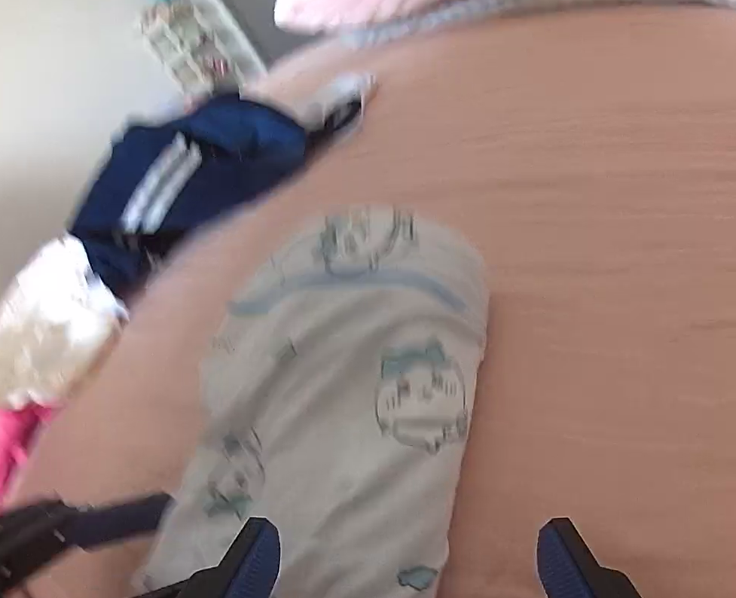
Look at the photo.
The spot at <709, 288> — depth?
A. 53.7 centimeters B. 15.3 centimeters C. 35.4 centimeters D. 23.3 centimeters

B. 15.3 centimeters

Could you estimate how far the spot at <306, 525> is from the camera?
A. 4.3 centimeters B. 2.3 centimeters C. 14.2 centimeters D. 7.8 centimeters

C. 14.2 centimeters

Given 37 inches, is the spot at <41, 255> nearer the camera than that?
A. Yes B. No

A. Yes

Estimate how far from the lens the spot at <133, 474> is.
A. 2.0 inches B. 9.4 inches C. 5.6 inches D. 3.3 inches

B. 9.4 inches

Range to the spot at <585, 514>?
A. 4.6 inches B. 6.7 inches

A. 4.6 inches

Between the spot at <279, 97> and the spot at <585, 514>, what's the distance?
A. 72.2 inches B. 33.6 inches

B. 33.6 inches

